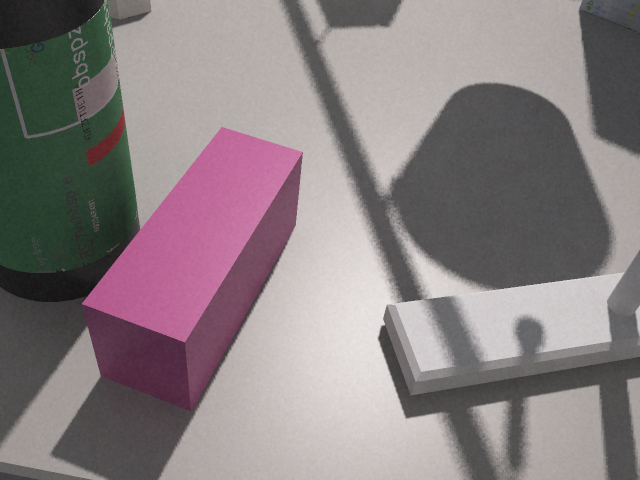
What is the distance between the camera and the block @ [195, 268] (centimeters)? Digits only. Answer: 19.5
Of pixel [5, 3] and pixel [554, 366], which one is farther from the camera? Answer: pixel [554, 366]
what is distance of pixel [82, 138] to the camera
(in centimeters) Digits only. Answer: 18.8
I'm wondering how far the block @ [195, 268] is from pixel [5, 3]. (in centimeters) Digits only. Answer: 8.2
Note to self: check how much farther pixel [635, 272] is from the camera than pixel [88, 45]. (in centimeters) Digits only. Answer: 4.4
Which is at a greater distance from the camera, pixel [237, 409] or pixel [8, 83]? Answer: pixel [237, 409]
